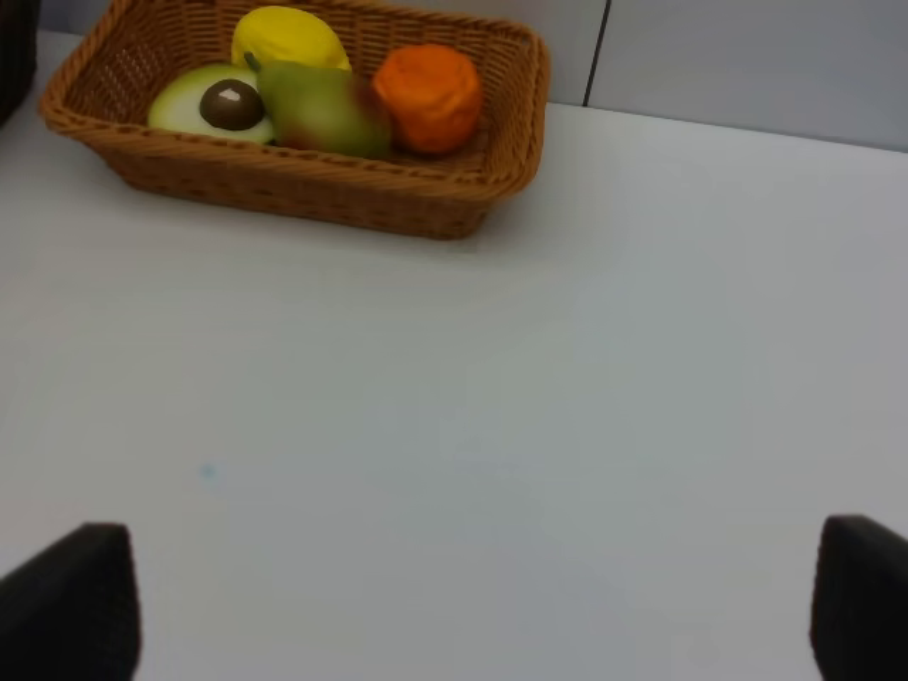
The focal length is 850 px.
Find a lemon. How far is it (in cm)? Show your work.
Position in the image: (278, 34)
Edges: (235, 35), (338, 39)
Apparent size = sqrt((338 - 235)**2 + (39 - 35)**2) = 103 px
Physical size ~ 6.7 cm
Depth = focal length * physical size / apparent size = 850 * 6.7 / 103 = 55.3 cm
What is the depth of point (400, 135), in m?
0.57
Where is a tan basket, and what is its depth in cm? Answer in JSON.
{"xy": [146, 41], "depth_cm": 59.7}
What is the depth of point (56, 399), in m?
0.45
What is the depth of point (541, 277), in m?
0.54
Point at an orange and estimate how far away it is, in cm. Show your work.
Position in the image: (427, 84)
Edges: (412, 46), (454, 150)
Apparent size = sqrt((454 - 412)**2 + (150 - 46)**2) = 112 px
Physical size ~ 7.2 cm
Depth = focal length * physical size / apparent size = 850 * 7.2 / 112 = 54.6 cm
